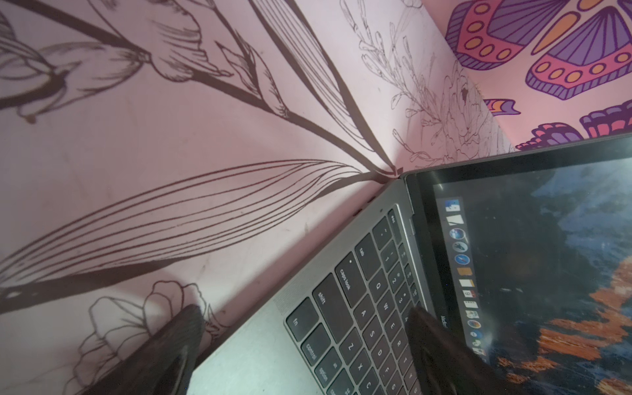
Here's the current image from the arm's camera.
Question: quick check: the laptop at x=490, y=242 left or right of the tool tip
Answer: Right.

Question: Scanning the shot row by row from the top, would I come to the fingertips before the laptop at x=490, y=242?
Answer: No.

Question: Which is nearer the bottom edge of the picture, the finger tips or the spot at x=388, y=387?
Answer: The spot at x=388, y=387 is closer to the bottom edge than the finger tips.

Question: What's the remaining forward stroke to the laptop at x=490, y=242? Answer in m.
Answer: 0.059 m more.

